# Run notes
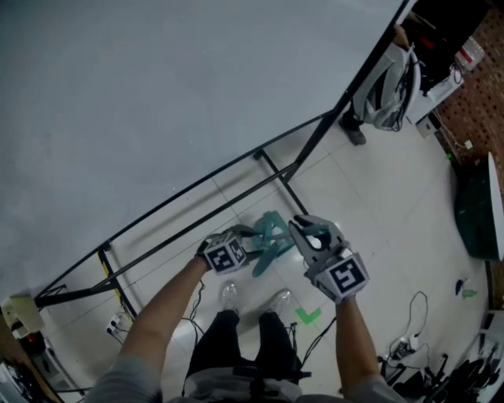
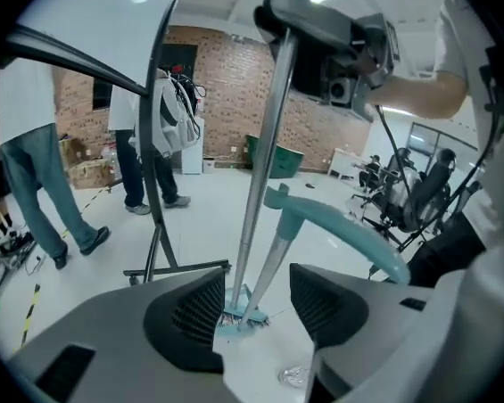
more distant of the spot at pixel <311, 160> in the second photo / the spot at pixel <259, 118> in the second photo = The spot at pixel <311, 160> in the second photo.
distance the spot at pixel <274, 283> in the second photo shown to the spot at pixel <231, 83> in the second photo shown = 8 ft.
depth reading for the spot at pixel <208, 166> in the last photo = 6 ft.
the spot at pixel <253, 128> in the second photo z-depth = 7 ft.
